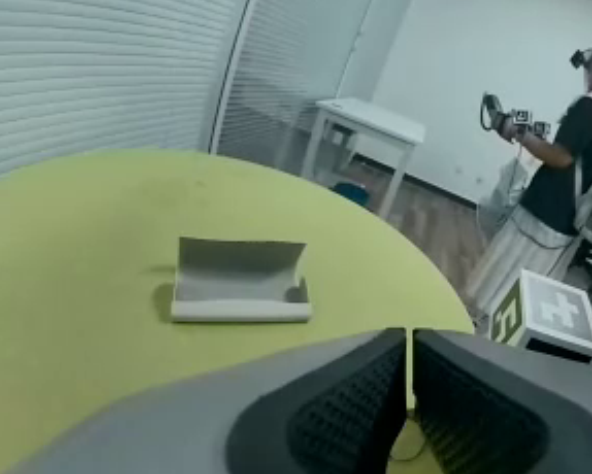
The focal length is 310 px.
point (557, 289) camera distance - 19 centimeters
point (223, 312) observed depth - 37 centimeters
farther object (point (436, 396) | point (250, 42)) - point (250, 42)
camera range to point (450, 83) - 235 centimeters
distance camera to point (269, 126) - 133 centimeters
